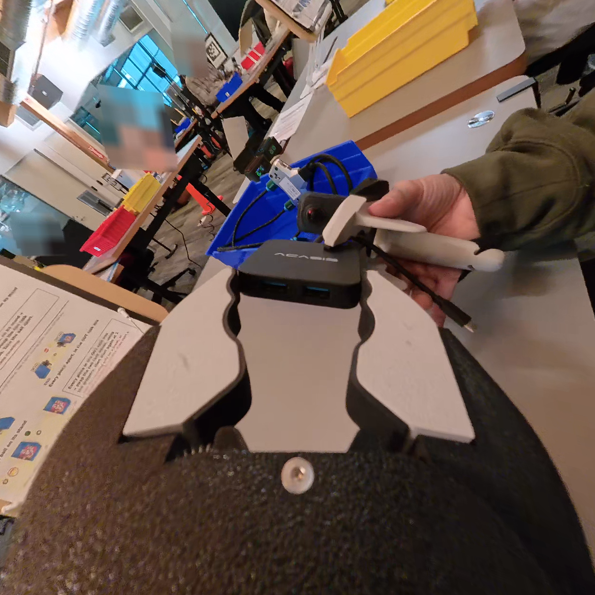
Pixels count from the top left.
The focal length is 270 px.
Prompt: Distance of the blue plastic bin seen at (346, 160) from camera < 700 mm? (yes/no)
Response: yes

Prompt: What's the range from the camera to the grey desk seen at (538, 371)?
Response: 223 mm

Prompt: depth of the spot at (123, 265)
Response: 1733 mm

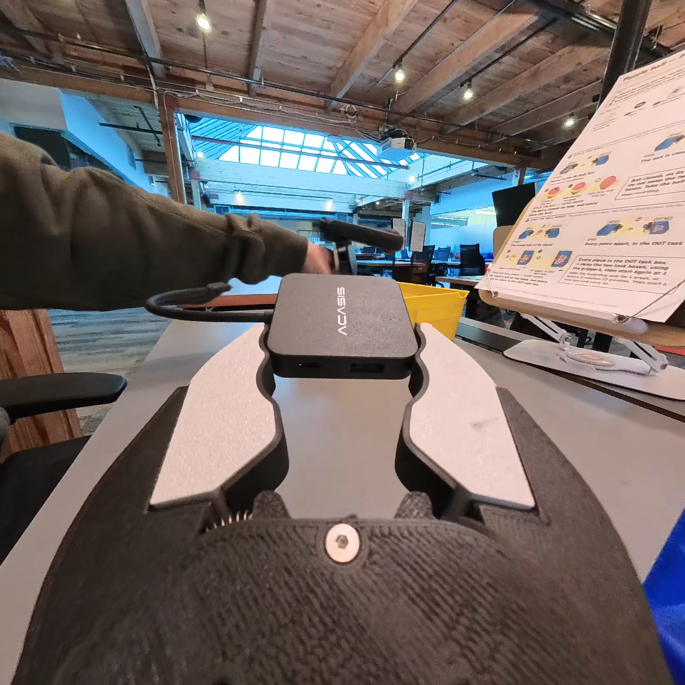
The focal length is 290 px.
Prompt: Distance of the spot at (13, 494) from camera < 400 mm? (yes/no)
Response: yes

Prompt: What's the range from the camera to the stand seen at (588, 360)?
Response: 459 mm

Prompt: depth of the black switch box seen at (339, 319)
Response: 122 mm

